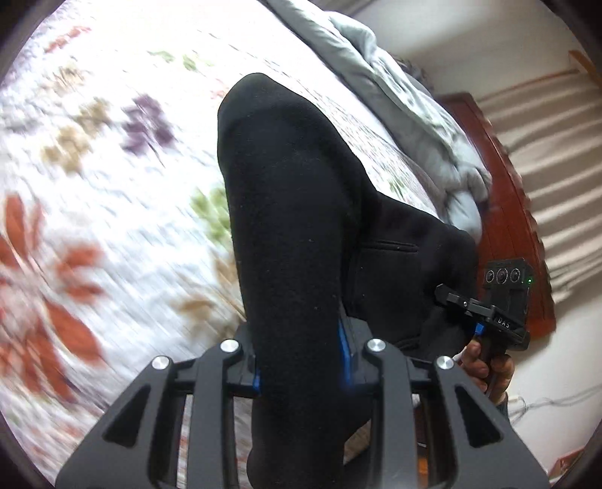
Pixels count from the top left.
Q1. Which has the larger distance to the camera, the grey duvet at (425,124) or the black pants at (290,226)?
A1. the grey duvet

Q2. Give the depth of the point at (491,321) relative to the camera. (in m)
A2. 0.174 m

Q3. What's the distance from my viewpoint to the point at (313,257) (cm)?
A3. 9.3 cm

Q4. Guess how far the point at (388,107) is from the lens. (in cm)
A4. 73.2 cm

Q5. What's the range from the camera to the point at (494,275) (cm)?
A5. 24.2 cm

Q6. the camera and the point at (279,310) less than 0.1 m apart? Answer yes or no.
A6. yes

